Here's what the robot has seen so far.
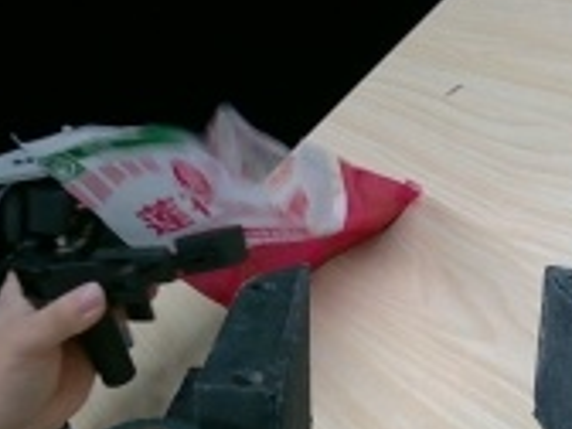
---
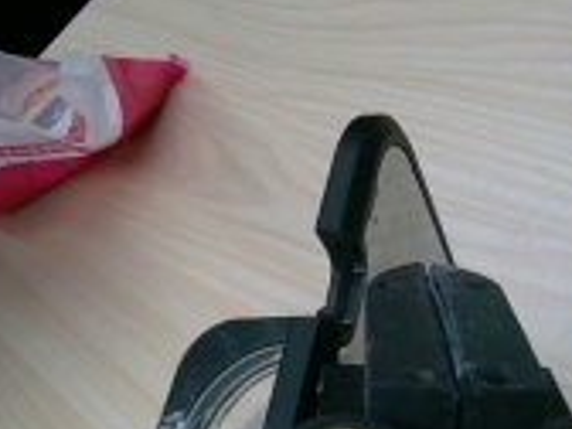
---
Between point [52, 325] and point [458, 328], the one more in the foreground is point [458, 328].
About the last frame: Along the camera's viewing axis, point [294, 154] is 372 mm out.
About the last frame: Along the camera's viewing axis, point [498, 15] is 356 mm out.
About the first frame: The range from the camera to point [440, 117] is 539 mm.
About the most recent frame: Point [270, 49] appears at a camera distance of 434 mm.
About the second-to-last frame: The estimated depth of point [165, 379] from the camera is 530 mm.
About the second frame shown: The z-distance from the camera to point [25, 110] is 373 mm.
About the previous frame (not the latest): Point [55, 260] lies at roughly 434 mm from the camera.
